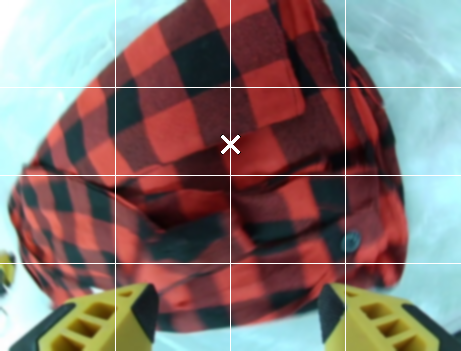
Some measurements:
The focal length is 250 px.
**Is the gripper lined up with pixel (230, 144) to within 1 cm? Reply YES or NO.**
NO

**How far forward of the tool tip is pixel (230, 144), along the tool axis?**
9.5 cm ahead.

